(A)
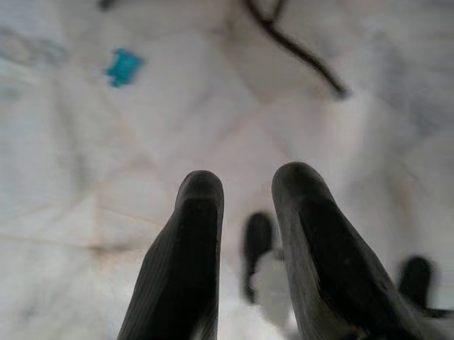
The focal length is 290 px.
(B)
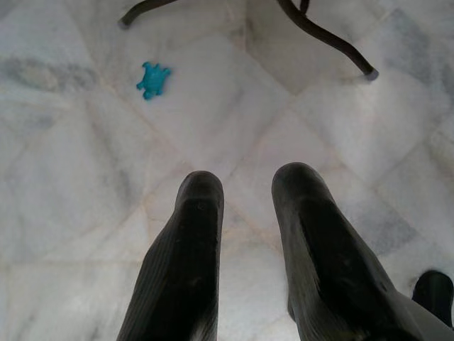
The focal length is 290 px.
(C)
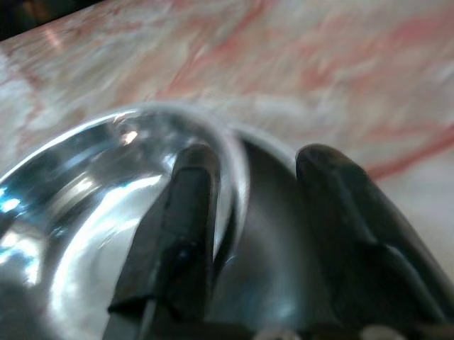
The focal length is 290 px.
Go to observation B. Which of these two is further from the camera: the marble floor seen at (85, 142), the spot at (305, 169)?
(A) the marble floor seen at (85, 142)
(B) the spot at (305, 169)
(A) the marble floor seen at (85, 142)
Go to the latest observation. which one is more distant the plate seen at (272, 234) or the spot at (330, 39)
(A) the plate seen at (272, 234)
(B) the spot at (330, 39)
(B) the spot at (330, 39)
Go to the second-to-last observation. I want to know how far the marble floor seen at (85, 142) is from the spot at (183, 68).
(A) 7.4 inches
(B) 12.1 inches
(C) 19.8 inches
(B) 12.1 inches
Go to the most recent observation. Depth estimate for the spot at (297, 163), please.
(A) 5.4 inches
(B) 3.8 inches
(B) 3.8 inches
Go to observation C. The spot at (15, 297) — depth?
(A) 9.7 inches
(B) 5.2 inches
(B) 5.2 inches
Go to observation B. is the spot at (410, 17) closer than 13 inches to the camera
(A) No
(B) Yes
(A) No
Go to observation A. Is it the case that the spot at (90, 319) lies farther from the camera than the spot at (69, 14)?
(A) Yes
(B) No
(B) No
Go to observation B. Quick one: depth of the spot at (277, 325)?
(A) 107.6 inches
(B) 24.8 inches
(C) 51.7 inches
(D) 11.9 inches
(B) 24.8 inches
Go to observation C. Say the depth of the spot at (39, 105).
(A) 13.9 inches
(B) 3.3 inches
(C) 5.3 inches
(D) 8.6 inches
(A) 13.9 inches
